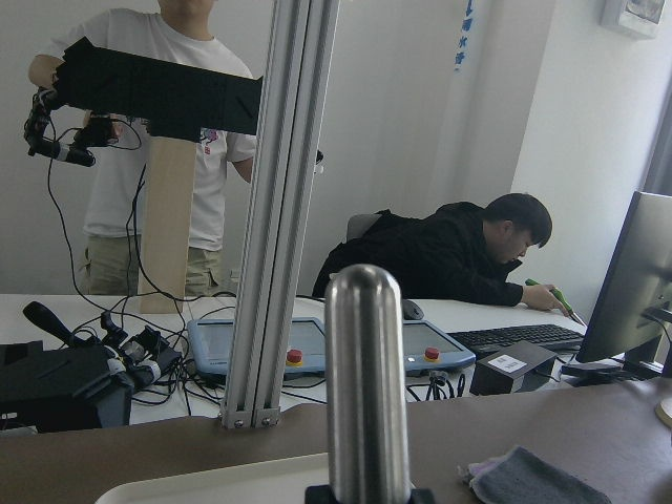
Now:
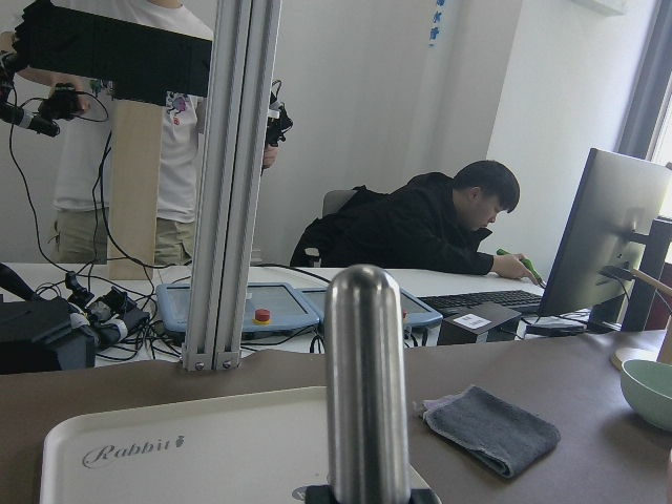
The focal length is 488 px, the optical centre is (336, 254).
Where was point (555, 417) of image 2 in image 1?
[605, 482]
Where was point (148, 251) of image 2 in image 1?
[179, 284]
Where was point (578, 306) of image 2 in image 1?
[618, 349]
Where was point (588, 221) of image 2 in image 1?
[630, 265]
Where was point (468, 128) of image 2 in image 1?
[495, 153]
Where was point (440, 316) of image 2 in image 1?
[473, 356]
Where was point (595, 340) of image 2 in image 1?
[638, 388]
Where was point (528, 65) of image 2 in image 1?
[556, 90]
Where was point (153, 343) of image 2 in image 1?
[186, 385]
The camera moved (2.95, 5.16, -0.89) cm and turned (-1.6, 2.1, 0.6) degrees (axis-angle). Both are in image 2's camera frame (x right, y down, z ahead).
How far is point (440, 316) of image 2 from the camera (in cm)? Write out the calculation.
Match in image 1: (473, 356)
Lens distortion: small
Corrected for the turn = (473, 356) rotated by (1.6, -2.1, -0.6) degrees = (454, 340)
Shift in y = 340 − 316 = 24 px
Pixels from centre = 340 − 254 = 86 px
Depth = (focal length × move down − pixels from centre × move ahead) / shift = (488 × 5.16 − 86 × (-0.89)) / 24 = (2518.08 − (-76.54)) / 24 = 2594.62 / 24 = 108.1 cm
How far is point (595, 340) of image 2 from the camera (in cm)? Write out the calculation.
Match in image 1: (638, 388)
Lens distortion: small
Corrected for the turn = (638, 388) rotated by (1.6, -2.1, -0.6) degrees = (613, 368)
Shift in y = 368 − 340 = 28 px
Pixels from centre = 368 − 254 = 114 px
Depth = (focal length × move down − pixels from centre × move ahead) / shift = (488 × 5.16 − 114 × (-0.89)) / 28 = (2518.08 − (-101.46)) / 28 = 2619.54 / 28 = 93.6 cm
